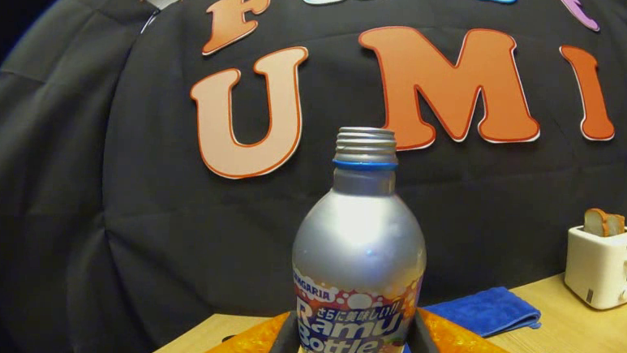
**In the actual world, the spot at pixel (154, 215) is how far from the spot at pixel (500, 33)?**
0.974 meters

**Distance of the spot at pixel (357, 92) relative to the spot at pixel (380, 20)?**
0.215 meters

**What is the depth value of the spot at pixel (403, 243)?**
0.090 meters

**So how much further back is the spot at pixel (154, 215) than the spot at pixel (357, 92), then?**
0.095 meters

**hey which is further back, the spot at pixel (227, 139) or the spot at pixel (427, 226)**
The spot at pixel (227, 139)

